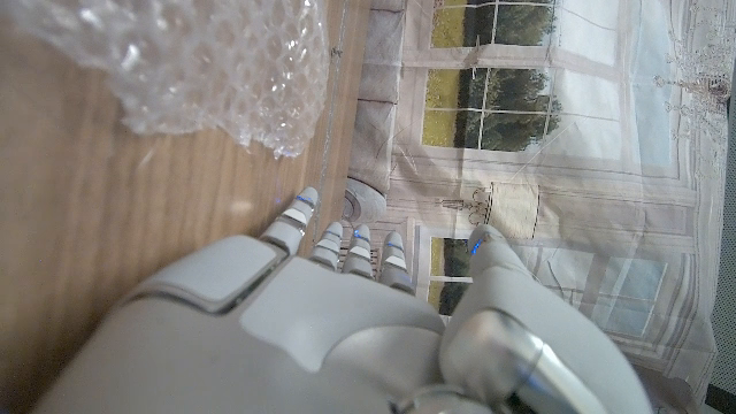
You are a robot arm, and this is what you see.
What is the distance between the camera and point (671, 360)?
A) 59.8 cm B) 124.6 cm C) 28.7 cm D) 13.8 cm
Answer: A
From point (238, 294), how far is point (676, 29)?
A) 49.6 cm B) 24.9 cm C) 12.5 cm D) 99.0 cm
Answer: D
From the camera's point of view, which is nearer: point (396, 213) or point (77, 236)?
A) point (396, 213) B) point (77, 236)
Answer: B
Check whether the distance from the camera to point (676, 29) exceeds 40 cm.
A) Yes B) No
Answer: A
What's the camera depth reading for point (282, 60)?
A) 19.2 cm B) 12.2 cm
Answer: B
